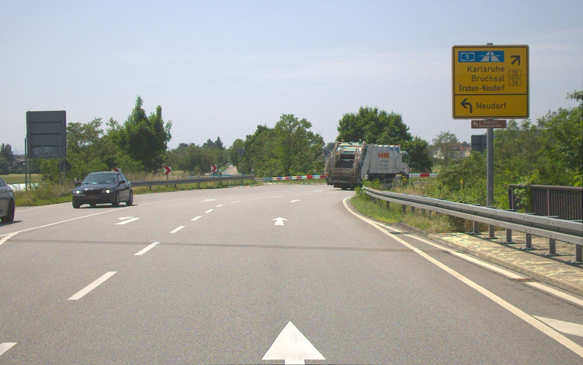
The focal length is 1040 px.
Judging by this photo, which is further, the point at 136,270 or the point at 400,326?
the point at 136,270

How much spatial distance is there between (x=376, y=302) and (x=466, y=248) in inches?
314

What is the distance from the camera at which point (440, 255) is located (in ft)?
58.7

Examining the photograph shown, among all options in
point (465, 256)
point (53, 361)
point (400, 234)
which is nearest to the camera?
point (53, 361)

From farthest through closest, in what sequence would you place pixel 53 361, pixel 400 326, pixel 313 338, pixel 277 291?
pixel 277 291 > pixel 400 326 > pixel 313 338 > pixel 53 361

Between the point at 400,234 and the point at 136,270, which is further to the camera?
the point at 400,234

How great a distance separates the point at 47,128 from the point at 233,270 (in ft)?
133

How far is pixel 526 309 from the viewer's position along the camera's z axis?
11129 millimetres

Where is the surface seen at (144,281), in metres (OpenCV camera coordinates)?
(-1.86, 1.31, 13.30)

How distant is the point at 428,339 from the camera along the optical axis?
9075 mm

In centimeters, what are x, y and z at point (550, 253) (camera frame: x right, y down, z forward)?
(427, 121, 1702)

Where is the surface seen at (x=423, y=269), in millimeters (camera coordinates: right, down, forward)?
(1978, 1334, 15395)

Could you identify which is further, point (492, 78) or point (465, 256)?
point (492, 78)

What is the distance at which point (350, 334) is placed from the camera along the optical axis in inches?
368

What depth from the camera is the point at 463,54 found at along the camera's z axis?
24304 mm

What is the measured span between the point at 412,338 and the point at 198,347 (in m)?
1.90

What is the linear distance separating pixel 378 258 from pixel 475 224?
6031mm

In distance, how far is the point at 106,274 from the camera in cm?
1428

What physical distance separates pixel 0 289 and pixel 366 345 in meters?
5.49

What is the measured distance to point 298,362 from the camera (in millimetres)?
7969

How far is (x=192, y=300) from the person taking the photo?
11.6m

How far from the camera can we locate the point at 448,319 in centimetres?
1033

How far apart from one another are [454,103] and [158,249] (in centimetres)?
900
